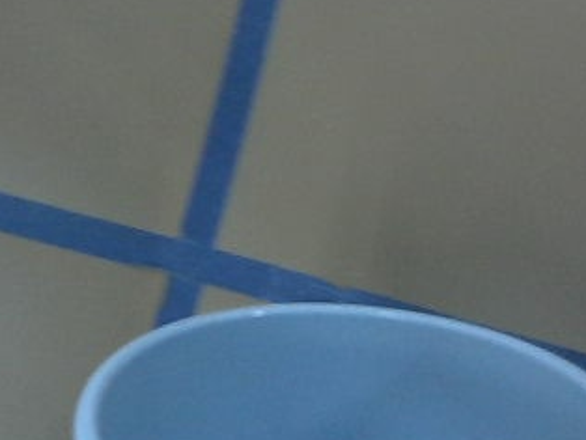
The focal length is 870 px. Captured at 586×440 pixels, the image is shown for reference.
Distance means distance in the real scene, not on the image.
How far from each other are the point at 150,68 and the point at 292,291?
0.233ft

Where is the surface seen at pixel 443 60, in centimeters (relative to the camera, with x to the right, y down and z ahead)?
(4.1, -4.4, 23.8)

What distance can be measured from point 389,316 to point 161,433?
0.048m

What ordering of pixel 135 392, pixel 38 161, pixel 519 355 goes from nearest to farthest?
pixel 135 392 < pixel 519 355 < pixel 38 161

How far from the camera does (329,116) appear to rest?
23.4 cm

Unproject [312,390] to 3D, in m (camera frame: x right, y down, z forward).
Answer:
(0.004, 0.031, 0.161)

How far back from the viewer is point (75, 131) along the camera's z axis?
227 mm

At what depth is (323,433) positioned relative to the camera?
16.1 centimetres

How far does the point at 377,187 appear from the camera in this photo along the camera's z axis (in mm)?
236

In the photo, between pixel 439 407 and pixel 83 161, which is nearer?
pixel 439 407

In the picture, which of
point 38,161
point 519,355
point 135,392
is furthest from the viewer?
point 38,161

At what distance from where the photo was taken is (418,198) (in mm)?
238

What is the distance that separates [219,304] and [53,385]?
4.8cm

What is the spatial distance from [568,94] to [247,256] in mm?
100

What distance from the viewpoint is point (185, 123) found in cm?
23.0

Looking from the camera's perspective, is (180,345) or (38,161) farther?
(38,161)

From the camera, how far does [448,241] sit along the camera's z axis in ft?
0.784

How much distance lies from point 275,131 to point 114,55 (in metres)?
0.048

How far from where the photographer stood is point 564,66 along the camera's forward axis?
242 millimetres

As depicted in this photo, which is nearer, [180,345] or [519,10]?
[180,345]

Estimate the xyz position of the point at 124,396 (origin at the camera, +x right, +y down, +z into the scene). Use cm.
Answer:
(-2.9, 3.0, 14.7)

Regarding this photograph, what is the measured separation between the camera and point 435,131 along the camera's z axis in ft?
0.780
